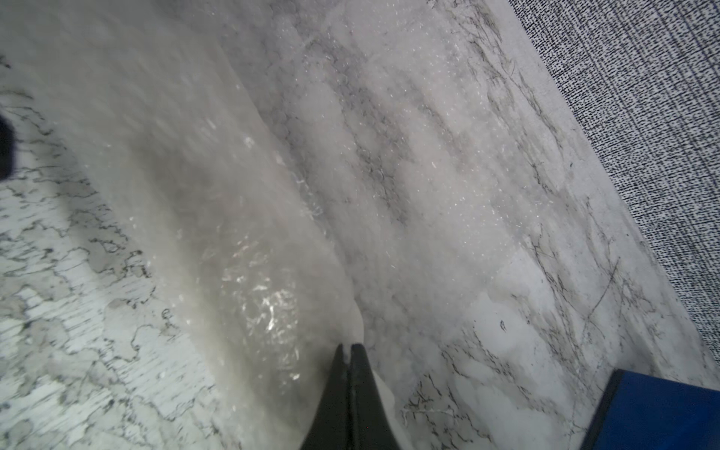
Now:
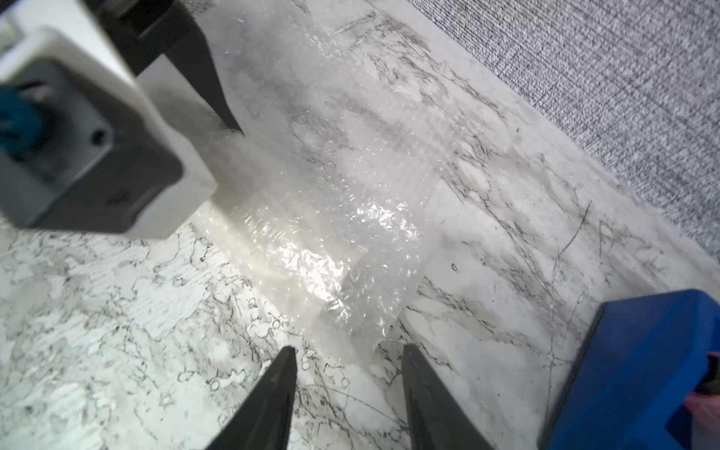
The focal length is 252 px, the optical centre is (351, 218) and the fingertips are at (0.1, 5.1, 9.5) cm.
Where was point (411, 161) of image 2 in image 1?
[473, 188]
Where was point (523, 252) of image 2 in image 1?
[561, 311]
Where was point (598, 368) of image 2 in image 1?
[616, 441]
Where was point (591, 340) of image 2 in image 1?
[606, 411]
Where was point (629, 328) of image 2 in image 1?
[641, 409]
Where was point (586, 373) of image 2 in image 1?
[604, 445]
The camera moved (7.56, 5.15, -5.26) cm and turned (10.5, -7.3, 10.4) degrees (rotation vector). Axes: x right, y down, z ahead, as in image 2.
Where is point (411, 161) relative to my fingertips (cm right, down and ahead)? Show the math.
Same point in image 1: (473, 188)
Lens distortion: small
Corrected for the turn = (473, 188) rotated by (-10.5, 7.3, -10.4) degrees = (509, 208)
Disparity in x = 509 - 411 = 98 px
Pixels from centre = 509 - 351 = 158 px
Depth = (focal length * move right - pixels from centre * move ahead) / disparity = (252 * 7.56 - 158 * (-5.26)) / 98 = (1905.12 - (-831.08)) / 98 = 2736.2 / 98 = 27.9 cm
Right of the camera: about 6.7 cm
Down from the camera: about -6.0 cm
Offset = (right, down, depth) - fingertips = (6.7, -6.0, 27.9) - (0.1, 5.1, 9.5) = (6.6, -11.1, 18.4) cm
Between the fingers? no
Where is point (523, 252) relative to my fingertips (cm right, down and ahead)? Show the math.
Same point in image 1: (561, 311)
Lens distortion: small
Corrected for the turn = (561, 311) rotated by (-10.5, 7.3, -10.4) degrees = (666, 332)
Disparity in x = 666 - 523 = 143 px
Pixels from centre = 666 - 351 = 315 px
Depth = (focal length * move right - pixels from centre * move ahead) / disparity = (252 * 7.56 - 315 * (-5.26)) / 143 = (1905.12 - (-1656.9)) / 143 = 3562.02 / 143 = 24.9 cm
Right of the camera: about 17.1 cm
Down from the camera: about 3.2 cm
Offset = (right, down, depth) - fingertips = (17.1, 3.2, 24.9) - (0.1, 5.1, 9.5) = (17.0, -1.9, 15.4) cm
Between the fingers? no
